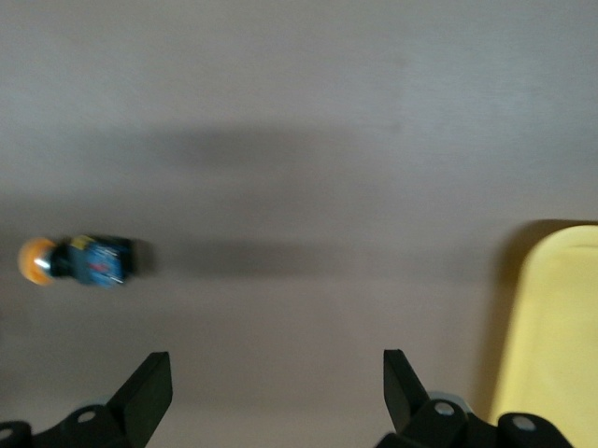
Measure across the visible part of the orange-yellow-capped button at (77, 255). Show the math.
True size ≈ 3.7 cm
Opposite edges: (77, 280), (78, 236)
Size in the image = √((78 − 77)² + (280 − 236)²) = 44 px
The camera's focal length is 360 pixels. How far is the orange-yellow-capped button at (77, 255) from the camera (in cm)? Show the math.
Distance = focal length × true size ÷ size in the image = 360 × 3.7 ÷ 44 = 30.3 cm
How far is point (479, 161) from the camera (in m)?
0.274
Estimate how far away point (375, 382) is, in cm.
33.3
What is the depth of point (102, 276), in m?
0.298
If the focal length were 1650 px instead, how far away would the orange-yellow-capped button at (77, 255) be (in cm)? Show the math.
Distance = focal length × true size ÷ size in the image = 1650 × 3.7 ÷ 44 = 138.8 cm
